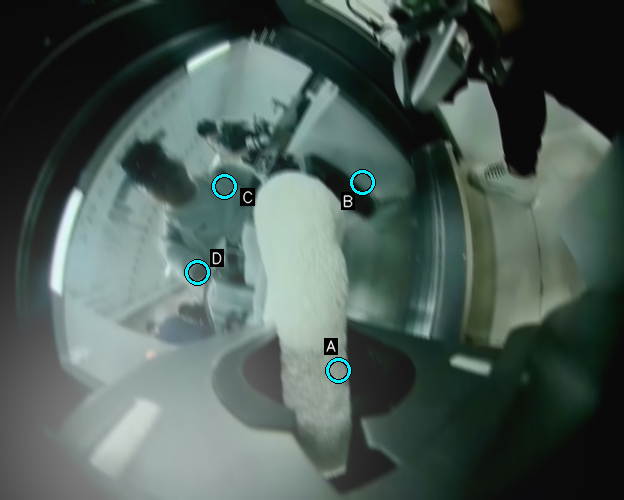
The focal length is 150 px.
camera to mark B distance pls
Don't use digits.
Sixty-eight centimetres

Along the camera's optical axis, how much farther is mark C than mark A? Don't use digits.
Forty-four centimetres

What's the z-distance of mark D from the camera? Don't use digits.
Thirty-nine centimetres

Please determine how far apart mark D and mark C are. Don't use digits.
Thirty-three centimetres

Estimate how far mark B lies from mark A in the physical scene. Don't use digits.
Seventy-seven centimetres

